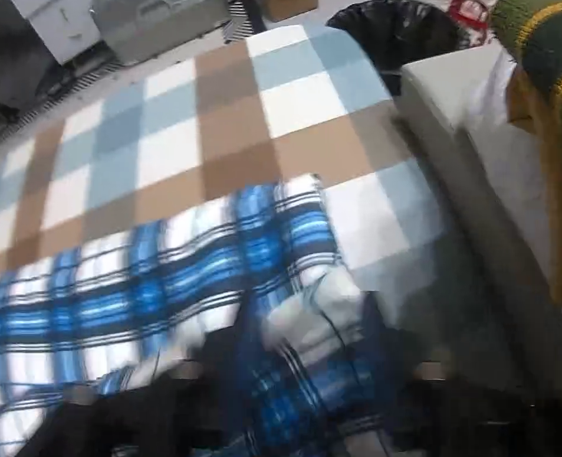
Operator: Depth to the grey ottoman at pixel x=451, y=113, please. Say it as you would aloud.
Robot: seventeen centimetres
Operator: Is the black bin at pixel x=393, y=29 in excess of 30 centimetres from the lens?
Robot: yes
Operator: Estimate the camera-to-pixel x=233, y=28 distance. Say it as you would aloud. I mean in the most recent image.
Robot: one hundred eleven centimetres
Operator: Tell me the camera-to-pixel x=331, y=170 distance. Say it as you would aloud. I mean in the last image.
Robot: twenty-five centimetres
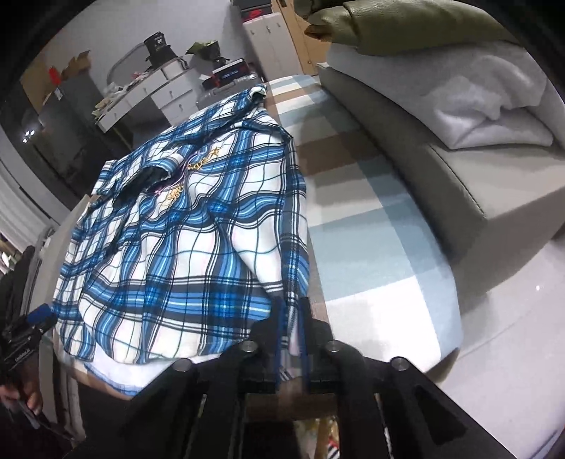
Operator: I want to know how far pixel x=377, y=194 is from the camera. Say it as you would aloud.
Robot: sixteen centimetres
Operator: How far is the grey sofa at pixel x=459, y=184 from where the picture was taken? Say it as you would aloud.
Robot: nine centimetres
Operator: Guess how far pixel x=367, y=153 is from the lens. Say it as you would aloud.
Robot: nineteen centimetres
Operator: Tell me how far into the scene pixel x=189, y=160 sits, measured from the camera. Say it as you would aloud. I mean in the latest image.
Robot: thirty centimetres
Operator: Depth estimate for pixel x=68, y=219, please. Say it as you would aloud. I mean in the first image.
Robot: twenty-nine centimetres
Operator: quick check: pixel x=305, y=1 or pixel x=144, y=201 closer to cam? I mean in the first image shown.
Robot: pixel x=144, y=201
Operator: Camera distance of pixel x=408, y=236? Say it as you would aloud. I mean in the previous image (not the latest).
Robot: twenty-one centimetres
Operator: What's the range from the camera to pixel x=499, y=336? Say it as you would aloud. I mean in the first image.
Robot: seventeen centimetres
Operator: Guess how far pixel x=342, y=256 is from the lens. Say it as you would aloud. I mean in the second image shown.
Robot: fourteen centimetres
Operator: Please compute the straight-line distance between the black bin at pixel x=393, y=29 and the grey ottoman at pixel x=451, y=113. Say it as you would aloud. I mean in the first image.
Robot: fifty-four centimetres
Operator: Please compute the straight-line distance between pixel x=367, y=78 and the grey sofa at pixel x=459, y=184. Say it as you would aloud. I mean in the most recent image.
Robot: fourteen centimetres
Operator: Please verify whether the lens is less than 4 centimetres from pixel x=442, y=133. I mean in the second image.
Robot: no
